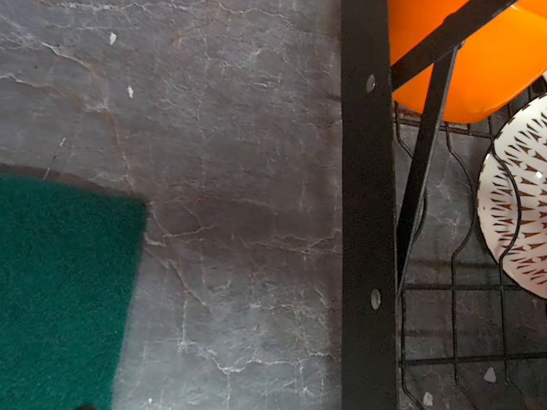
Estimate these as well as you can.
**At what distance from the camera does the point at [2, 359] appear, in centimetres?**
The camera is 18.4 centimetres from the point at [2, 359].

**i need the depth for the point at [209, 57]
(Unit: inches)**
9.4 inches.

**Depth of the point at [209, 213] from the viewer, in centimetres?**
It's 22.4 centimetres away.

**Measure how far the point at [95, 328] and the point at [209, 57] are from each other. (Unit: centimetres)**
About 14.5 centimetres apart.

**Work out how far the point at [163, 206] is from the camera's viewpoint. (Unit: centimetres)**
Depth: 21.8 centimetres.

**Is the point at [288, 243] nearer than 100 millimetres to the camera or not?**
No.

